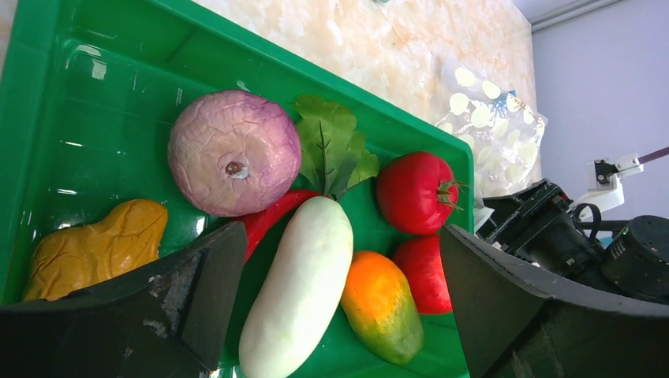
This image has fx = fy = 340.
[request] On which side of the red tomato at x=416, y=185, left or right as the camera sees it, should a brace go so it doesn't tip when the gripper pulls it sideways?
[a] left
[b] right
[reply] [a]
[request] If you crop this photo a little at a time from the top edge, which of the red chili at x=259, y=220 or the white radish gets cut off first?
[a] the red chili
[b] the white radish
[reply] [a]
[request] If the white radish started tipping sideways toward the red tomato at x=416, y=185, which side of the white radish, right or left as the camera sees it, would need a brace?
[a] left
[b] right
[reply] [b]
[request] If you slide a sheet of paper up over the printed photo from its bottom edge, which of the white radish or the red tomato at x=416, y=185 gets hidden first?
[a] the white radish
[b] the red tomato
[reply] [a]
